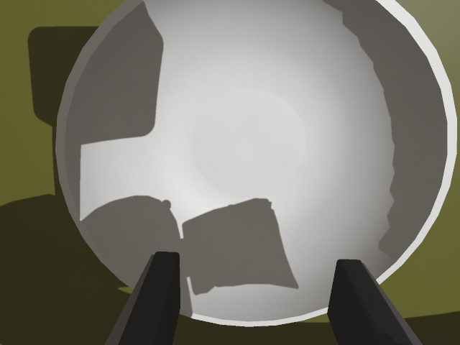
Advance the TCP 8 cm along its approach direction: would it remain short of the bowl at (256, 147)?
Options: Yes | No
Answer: No
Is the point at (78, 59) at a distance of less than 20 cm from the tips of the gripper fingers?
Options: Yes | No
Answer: Yes
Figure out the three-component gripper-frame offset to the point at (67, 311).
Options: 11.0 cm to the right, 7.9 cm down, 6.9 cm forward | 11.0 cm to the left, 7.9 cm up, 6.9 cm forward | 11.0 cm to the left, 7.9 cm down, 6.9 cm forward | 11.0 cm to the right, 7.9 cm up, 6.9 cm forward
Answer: 11.0 cm to the left, 7.9 cm down, 6.9 cm forward
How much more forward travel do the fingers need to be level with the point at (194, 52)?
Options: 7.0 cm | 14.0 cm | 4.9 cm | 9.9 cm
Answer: 4.9 cm
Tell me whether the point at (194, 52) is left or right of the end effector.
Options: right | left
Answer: left
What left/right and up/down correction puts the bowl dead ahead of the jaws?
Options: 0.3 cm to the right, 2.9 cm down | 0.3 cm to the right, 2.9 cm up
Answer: 0.3 cm to the right, 2.9 cm up
